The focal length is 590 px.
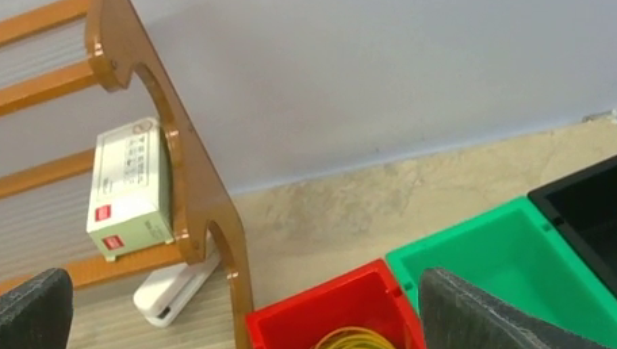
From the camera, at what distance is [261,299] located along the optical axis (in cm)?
55.7

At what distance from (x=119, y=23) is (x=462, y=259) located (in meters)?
0.32

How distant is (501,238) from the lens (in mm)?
488

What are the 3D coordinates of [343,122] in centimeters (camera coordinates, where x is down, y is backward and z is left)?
(-5.2, -60.6, -3.3)

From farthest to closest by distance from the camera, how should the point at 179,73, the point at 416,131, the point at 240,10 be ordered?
the point at 416,131 → the point at 179,73 → the point at 240,10

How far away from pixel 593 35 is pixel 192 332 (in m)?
0.45

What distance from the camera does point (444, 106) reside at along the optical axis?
0.60m

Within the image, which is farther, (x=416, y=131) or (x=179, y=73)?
(x=416, y=131)

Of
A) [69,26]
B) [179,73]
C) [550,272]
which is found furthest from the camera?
[179,73]

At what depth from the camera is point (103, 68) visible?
341 millimetres

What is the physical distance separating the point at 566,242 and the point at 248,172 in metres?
0.33

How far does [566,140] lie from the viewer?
1.988 ft

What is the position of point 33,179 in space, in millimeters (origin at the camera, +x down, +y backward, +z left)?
(4, -507, 247)

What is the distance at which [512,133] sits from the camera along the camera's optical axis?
0.63m

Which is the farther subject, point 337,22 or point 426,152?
point 426,152

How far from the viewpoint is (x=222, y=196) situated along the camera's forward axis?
1.797 ft

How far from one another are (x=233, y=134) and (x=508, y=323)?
0.51 metres

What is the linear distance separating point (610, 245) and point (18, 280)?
48.8 cm

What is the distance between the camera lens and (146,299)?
518 mm

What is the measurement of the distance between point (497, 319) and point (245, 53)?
0.46m

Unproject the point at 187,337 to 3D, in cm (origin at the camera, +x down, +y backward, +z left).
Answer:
(15.1, -52.8, 11.3)

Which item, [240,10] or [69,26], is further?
[240,10]

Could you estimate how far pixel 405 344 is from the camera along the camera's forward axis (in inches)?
18.89
